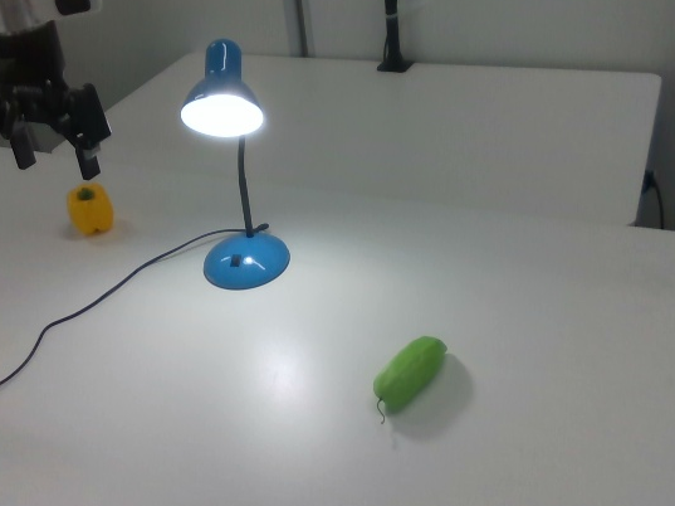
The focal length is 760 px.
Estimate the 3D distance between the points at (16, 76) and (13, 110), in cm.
6.0
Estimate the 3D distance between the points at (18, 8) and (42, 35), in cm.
3.8
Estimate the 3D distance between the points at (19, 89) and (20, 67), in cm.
5.0
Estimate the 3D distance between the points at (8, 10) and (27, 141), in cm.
18.2
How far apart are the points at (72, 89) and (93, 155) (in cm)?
7.4
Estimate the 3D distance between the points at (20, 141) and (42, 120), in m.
0.065
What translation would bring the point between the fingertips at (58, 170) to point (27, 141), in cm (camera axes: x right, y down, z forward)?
-3.8, -3.3, 1.0
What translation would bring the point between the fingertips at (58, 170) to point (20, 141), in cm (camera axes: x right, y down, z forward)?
-4.2, -3.2, 0.1
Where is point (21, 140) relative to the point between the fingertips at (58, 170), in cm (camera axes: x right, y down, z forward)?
-4.1, -3.4, 0.3
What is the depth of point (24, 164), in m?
0.856
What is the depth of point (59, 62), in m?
0.773
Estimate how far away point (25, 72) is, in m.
0.749
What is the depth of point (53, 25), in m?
0.766
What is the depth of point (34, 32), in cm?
76.4
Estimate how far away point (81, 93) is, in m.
0.762
